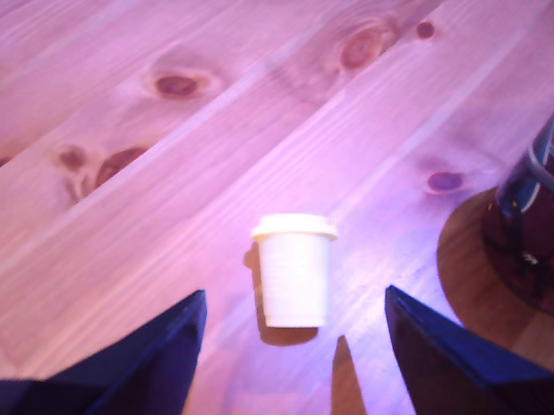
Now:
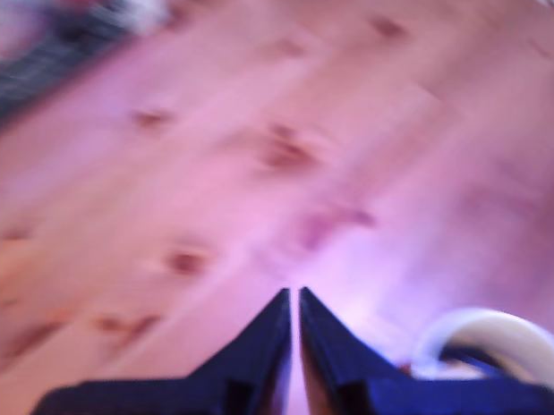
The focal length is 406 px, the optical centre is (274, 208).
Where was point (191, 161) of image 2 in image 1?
out of view
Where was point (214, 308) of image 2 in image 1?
[218, 138]
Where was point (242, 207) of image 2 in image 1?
[255, 20]
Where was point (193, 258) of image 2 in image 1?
[186, 81]
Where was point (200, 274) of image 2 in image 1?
[197, 98]
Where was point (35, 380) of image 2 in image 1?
out of view
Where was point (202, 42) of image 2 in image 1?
out of view
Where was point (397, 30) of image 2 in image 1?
out of view
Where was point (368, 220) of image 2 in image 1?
[432, 31]
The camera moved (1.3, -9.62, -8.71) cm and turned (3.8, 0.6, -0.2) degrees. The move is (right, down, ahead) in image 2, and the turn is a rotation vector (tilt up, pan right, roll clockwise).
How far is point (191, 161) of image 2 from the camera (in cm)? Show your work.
Same point in image 1: out of view, so can't triangulate
Depth: about 36.1 cm
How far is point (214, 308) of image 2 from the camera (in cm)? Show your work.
Same point in image 1: (218, 138)
Lens distortion: small
With the camera's turn undone = (218, 138) rotated by (-3.8, -0.6, 0.2) degrees = (214, 165)
Disparity in y = 165 - 308 = -143 px
Pixels from centre = 165 - 208 = -43 px
Depth = (focal length * move down - pixels from centre * move ahead) / disparity = (406 * (-9.62) - (-43) * (-8.71)) / (-143) = (-3905.72 - 374.53) / (-143) = -4280.25 / (-143) = 29.9 cm
